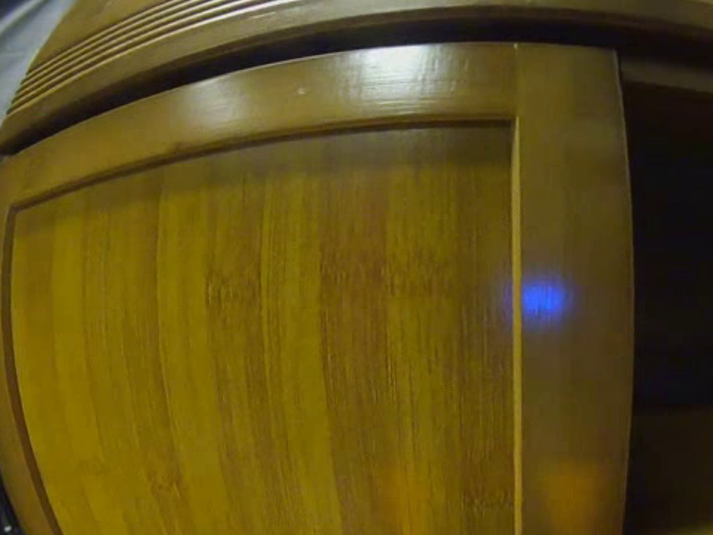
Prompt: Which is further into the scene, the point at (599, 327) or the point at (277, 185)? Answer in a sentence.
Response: Measured from the camera, the farther of the point at (599, 327) and the point at (277, 185) is the point at (277, 185).

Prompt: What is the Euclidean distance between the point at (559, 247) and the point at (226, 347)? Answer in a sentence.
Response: Between the point at (559, 247) and the point at (226, 347), the distance is 9.8 centimetres.

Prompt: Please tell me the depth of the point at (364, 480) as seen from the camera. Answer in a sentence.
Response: From the viewpoint of this photo, the point at (364, 480) is 12.3 centimetres away.

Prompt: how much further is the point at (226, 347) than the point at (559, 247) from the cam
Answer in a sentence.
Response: Along the optical axis, the point at (226, 347) is offset behind the point at (559, 247) by 2.2 centimetres.

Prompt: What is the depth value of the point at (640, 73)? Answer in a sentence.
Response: Seen from the camera, the point at (640, 73) lies at a depth of 11.8 centimetres.

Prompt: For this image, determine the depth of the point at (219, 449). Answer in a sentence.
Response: The range from the camera to the point at (219, 449) is 13.5 centimetres.

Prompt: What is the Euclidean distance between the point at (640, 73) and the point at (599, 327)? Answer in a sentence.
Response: The vector from the point at (640, 73) to the point at (599, 327) has a length of 9.3 centimetres.

